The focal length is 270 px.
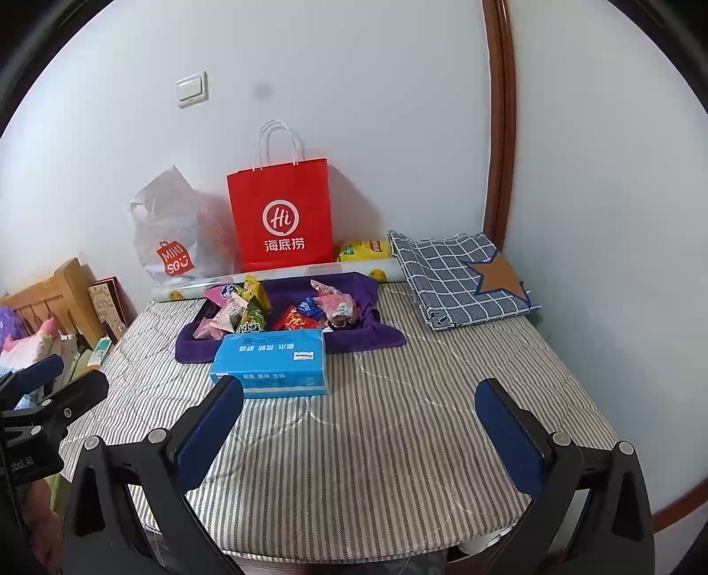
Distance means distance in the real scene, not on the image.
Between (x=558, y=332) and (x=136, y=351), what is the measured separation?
91.6 centimetres

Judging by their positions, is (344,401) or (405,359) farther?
(405,359)

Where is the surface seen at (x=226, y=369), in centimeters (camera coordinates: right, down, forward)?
(-17.3, 8.8, 31.5)

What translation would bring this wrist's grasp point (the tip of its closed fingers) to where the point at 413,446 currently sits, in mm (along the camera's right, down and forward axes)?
(61, 133, 151)

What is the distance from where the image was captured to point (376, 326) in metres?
0.427

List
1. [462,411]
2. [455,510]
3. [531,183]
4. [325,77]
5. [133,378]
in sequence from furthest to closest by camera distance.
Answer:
[531,183]
[325,77]
[133,378]
[462,411]
[455,510]

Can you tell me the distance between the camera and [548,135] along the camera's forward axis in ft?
1.365

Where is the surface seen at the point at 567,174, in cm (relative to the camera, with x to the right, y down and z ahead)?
(43.1, -26.2, 39.6)

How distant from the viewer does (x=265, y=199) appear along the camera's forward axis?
543 mm

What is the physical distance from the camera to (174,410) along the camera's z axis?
12.17 inches

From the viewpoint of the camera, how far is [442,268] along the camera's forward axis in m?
0.584

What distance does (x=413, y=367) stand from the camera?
392mm

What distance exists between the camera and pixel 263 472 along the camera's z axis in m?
0.250

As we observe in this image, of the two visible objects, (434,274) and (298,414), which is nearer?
(298,414)

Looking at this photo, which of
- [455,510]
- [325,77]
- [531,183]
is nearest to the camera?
[455,510]

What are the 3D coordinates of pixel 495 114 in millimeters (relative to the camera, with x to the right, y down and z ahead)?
(359, -497, 532)

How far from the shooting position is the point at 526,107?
1.472 feet

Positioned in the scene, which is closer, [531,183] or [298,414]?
[298,414]

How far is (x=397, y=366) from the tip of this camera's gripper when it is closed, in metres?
0.278

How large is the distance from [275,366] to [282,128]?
0.545 meters

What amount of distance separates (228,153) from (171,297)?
15.24 inches

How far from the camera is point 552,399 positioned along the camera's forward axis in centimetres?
30.9

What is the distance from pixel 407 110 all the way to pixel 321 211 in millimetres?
340

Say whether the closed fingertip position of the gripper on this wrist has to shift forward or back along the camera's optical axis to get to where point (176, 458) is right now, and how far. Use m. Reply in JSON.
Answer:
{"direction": "back", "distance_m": 0.073}

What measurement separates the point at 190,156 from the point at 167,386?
559 millimetres

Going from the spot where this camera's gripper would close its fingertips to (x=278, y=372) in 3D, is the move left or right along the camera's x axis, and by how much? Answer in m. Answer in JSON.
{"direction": "left", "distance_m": 0.101}

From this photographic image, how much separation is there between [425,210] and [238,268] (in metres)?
0.524
